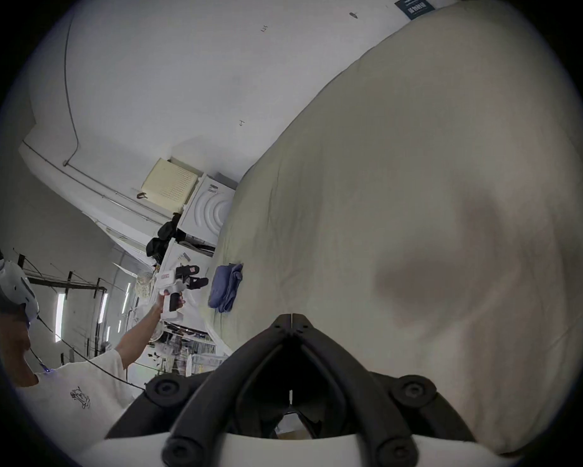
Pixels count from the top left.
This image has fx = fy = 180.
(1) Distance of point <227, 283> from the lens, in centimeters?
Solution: Approx. 51.8 centimeters.
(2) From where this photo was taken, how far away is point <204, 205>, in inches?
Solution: Approx. 53.1 inches.
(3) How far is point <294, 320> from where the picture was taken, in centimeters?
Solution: Approx. 9.6 centimeters.
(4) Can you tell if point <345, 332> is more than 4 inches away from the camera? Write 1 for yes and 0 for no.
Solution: 1
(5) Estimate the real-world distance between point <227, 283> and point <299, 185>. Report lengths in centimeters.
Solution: Approx. 35.6 centimeters.
